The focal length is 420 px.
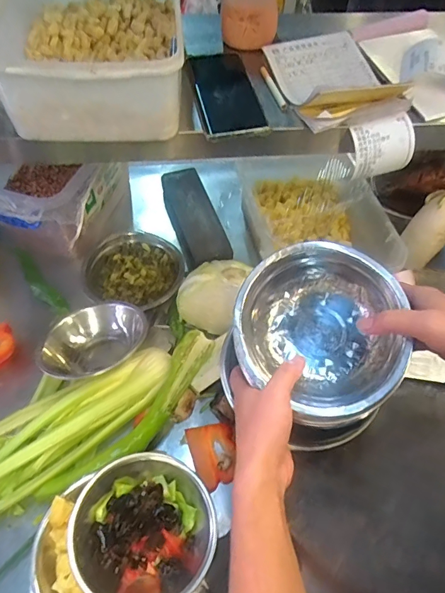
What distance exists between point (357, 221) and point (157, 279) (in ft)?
1.274

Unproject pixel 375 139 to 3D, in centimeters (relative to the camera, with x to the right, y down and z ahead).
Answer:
(18.6, -19.1, 51.0)

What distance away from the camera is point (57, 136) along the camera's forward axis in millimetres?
454

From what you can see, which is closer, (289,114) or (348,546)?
(348,546)

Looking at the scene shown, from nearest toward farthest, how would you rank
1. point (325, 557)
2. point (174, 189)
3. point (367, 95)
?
point (325, 557)
point (367, 95)
point (174, 189)

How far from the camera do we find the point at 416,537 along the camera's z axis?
46.8 cm

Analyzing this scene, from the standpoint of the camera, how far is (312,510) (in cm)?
47.5

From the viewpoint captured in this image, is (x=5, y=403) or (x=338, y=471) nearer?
(x=338, y=471)

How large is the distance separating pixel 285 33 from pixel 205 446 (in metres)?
0.715

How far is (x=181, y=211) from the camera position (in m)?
0.779

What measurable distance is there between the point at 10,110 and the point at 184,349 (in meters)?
0.359

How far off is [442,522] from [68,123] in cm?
60.5

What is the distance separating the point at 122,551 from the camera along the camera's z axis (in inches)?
17.46

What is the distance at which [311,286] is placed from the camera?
463 millimetres

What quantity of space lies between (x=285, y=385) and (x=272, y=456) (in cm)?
6.4

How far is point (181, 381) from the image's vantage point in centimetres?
59.1

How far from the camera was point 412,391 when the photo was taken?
555 millimetres

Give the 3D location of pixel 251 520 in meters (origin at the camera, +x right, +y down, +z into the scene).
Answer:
(0.023, 0.174, 0.325)

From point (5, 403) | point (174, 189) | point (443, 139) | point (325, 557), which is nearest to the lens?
point (325, 557)

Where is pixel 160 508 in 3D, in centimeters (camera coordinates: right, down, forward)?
(-6.9, 23.6, 46.6)

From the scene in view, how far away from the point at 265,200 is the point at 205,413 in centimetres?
42.1

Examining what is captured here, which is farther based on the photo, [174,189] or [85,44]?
[174,189]

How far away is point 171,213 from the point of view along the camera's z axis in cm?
78.5
